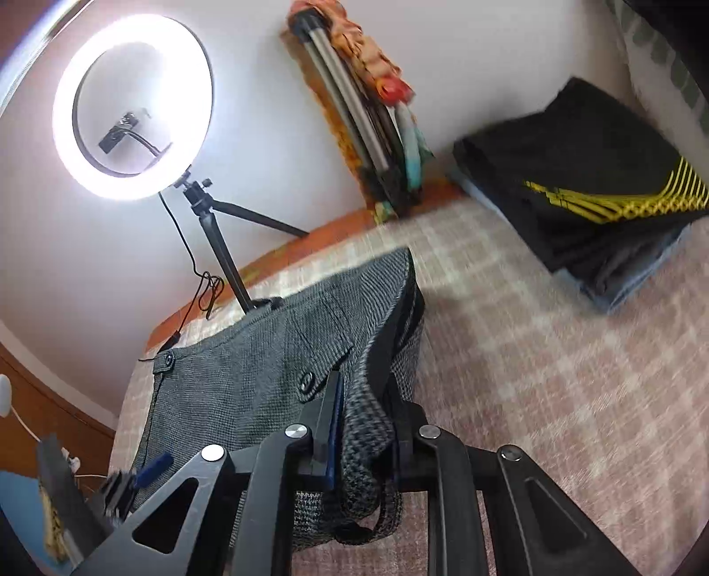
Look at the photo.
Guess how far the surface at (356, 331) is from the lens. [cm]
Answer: 19.7 cm
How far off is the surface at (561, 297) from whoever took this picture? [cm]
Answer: 17.4 cm
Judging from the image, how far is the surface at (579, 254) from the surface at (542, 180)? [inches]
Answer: 2.5 in
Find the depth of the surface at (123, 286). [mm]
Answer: 448 mm
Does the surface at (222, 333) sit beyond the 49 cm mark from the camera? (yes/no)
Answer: no
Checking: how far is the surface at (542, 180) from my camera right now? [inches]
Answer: 6.0 in
